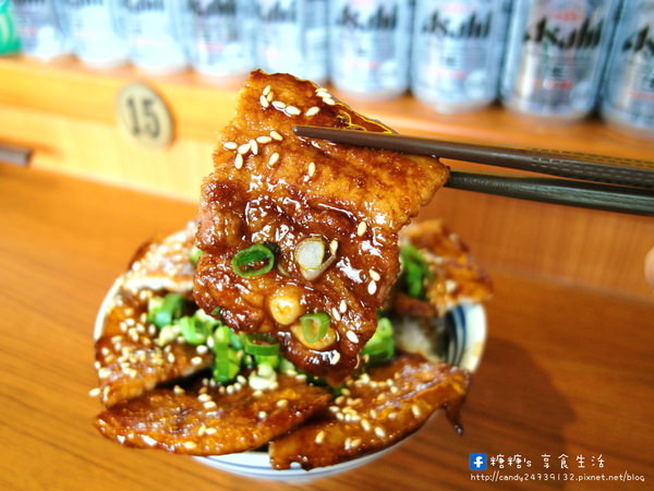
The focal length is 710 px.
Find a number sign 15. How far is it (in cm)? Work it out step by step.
Location: (144, 116)
Opposite edges: (123, 87), (165, 145)
Size in the image = √((165 - 123)² + (145 - 87)²) = 72 px
Real size ≈ 4.5 cm
Depth = focal length · real size / size in the image = 710 · 4.5 / 72 = 44.4 cm
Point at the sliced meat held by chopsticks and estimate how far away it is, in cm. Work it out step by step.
Location: (303, 224)
Opposite edges: (297, 80), (314, 374)
Size in the image = √((314 - 297)² + (374 - 80)²) = 294 px
Real size ≈ 10.2 cm
Depth = focal length · real size / size in the image = 710 · 10.2 / 294 = 24.6 cm
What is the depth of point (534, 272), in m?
0.40
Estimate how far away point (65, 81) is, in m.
0.46
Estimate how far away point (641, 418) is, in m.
0.31
